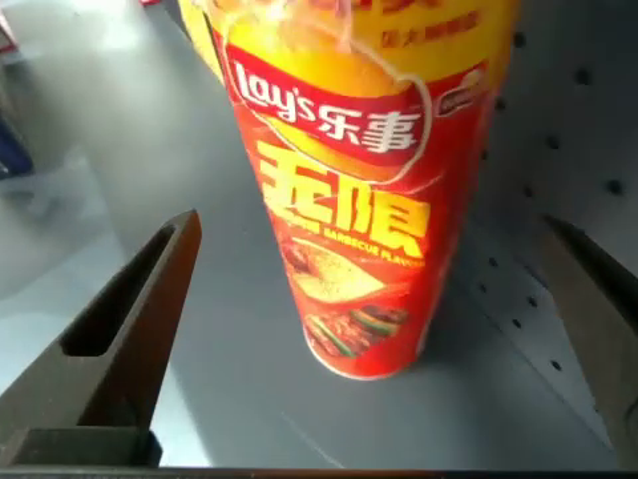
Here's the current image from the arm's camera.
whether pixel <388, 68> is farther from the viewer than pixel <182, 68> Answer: Nope.
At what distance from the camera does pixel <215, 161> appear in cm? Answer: 32.1
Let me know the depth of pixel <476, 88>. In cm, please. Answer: 8.9
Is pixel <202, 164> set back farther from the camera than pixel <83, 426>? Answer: Yep.
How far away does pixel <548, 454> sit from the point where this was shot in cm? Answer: 19.0
